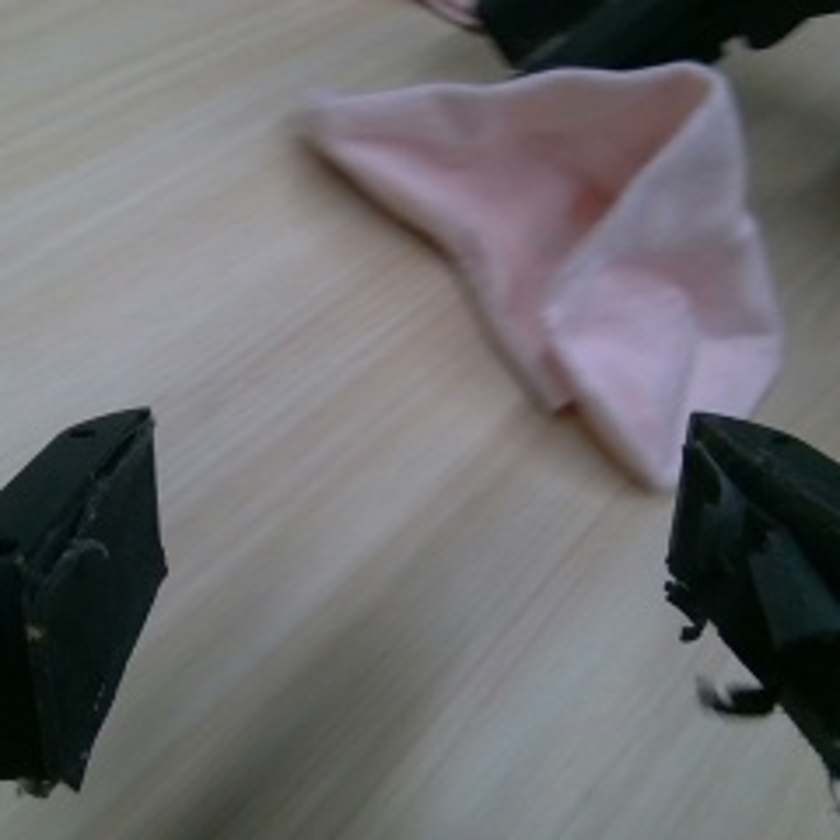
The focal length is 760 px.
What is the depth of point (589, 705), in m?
0.137
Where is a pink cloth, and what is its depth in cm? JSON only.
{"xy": [565, 173], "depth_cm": 18.2}
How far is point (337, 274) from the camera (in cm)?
16.8
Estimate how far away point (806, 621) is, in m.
0.071
